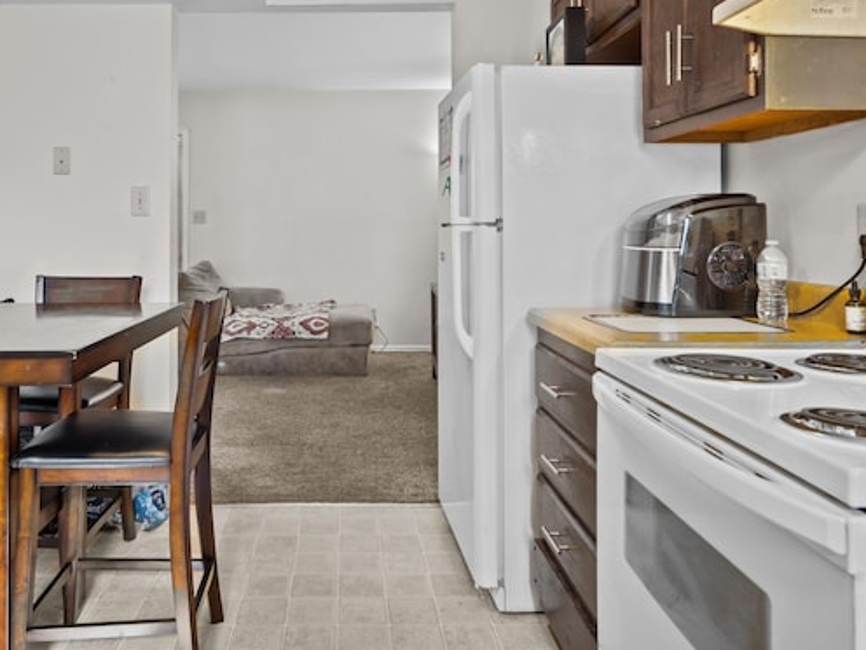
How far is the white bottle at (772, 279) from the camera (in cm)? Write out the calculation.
Edges: (772, 239), (772, 327)
Physical span ≈ 21.4 cm
Span in pixels = 327 - 239 = 88 px
Focal length ≈ 730 px
Depth = focal length * physical span / span in pixels = 730 * 21.4 / 88 = 177.5 cm
